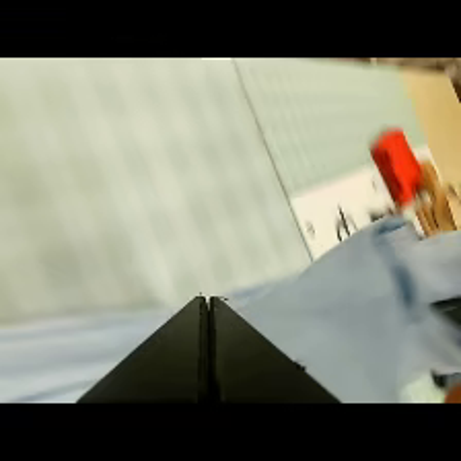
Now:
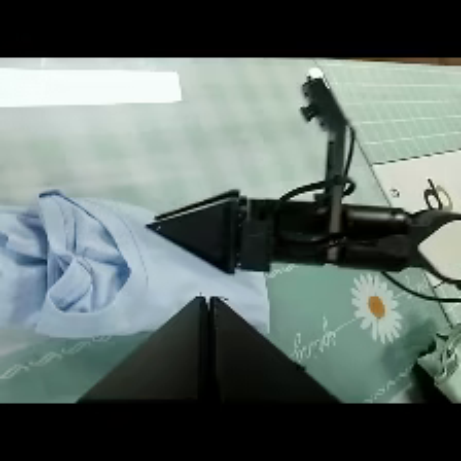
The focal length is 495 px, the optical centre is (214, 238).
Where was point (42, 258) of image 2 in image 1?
out of view
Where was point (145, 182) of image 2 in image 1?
out of view
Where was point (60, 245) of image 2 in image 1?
out of view
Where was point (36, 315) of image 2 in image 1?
out of view
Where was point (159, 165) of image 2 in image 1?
[23, 211]
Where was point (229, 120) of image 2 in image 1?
[125, 134]
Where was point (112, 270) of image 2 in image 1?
out of view
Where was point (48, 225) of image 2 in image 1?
out of view
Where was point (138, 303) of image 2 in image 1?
out of view
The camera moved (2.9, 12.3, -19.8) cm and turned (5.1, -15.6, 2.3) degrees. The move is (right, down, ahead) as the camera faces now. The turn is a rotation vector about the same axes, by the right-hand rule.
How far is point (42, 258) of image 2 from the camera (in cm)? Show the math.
Match in image 1: out of view, so can't triangulate
Depth ≈ 53.8 cm
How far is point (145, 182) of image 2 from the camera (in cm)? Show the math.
Match in image 1: out of view, so can't triangulate
Depth ≈ 65.9 cm
